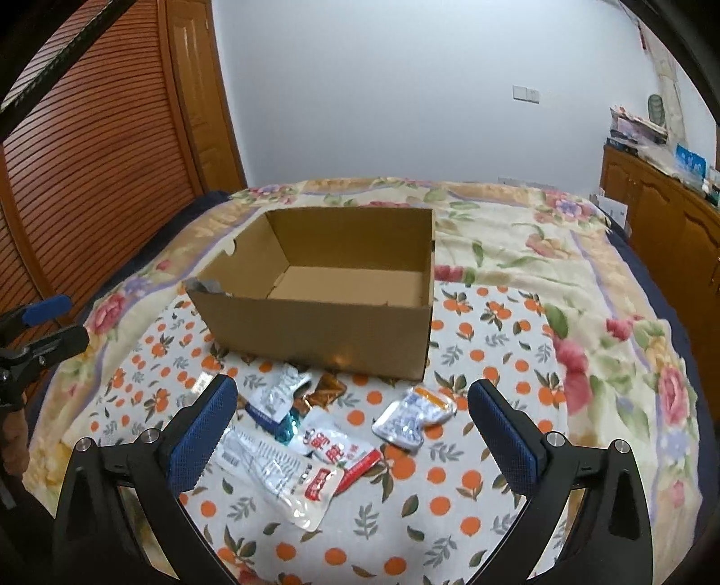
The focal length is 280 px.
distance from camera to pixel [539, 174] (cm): 134.9
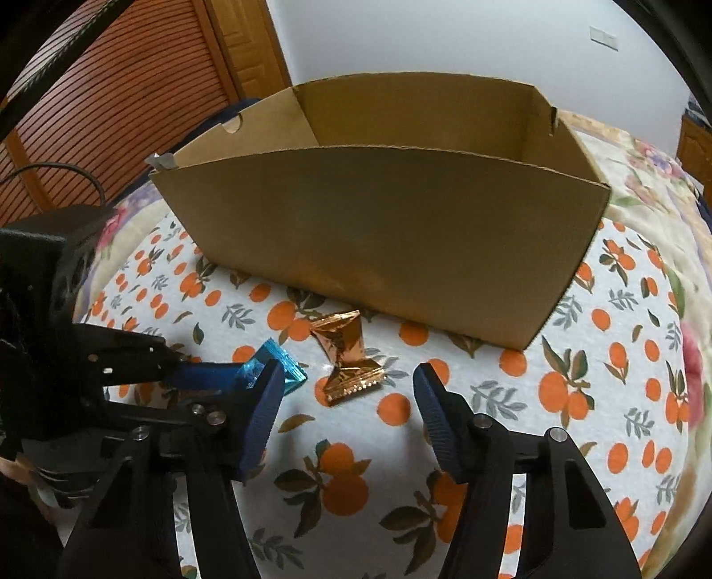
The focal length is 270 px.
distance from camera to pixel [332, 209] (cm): 12.8
